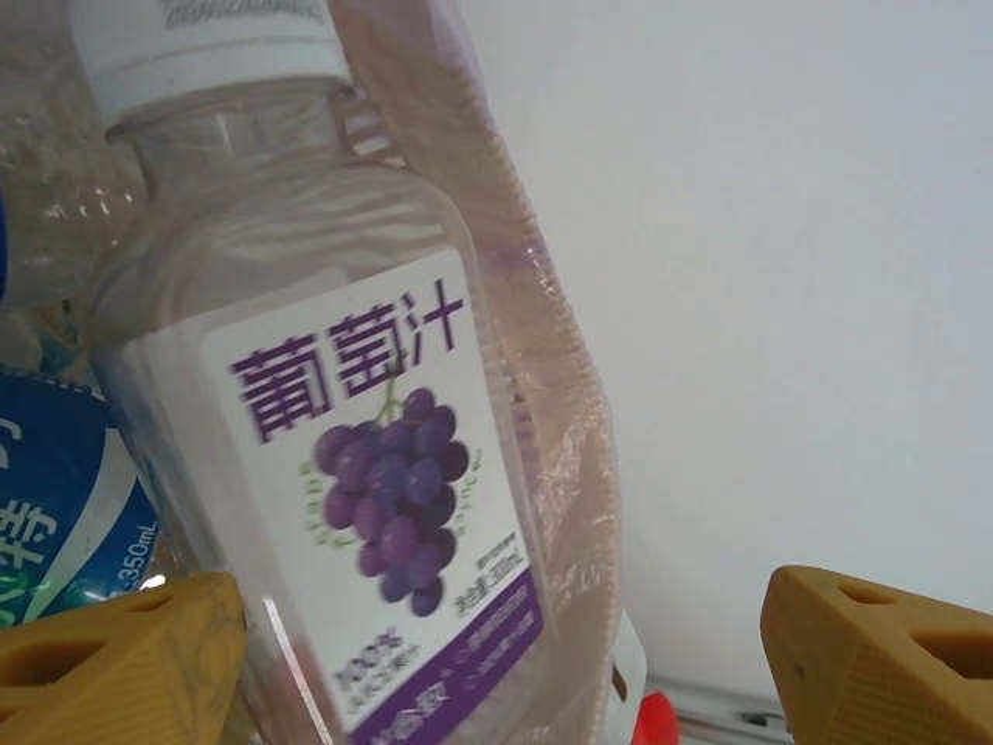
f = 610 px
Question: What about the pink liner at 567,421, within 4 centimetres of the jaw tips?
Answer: nope

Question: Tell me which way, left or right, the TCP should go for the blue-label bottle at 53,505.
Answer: left

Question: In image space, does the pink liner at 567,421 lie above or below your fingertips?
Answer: above

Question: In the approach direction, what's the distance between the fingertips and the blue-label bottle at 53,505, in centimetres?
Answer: 2.5 centimetres

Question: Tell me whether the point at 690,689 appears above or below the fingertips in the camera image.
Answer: below

